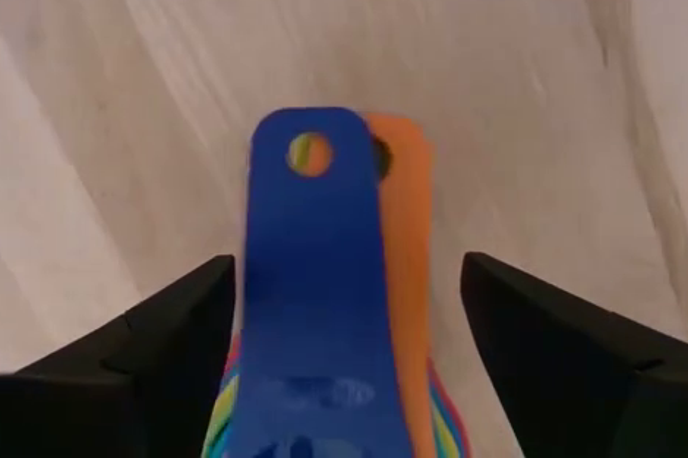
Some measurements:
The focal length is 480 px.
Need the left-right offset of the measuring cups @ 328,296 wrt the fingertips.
Left: 0.6 centimeters.
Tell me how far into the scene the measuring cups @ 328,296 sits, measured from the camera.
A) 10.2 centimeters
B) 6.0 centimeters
A)
